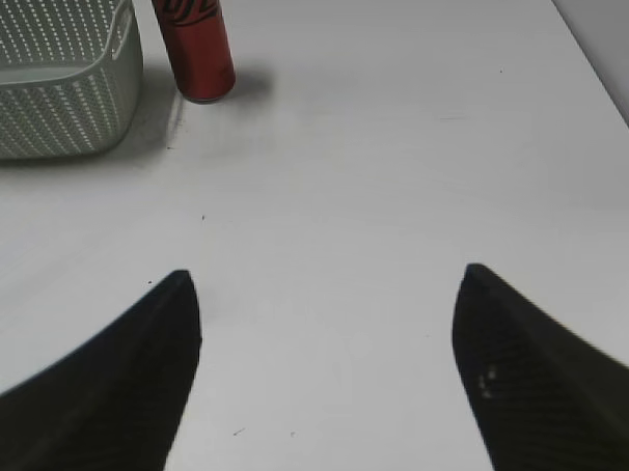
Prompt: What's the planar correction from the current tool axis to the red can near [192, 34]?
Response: left 118mm, up 20mm

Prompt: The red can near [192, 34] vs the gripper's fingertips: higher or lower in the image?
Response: higher

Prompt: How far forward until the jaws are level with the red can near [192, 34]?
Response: 394mm

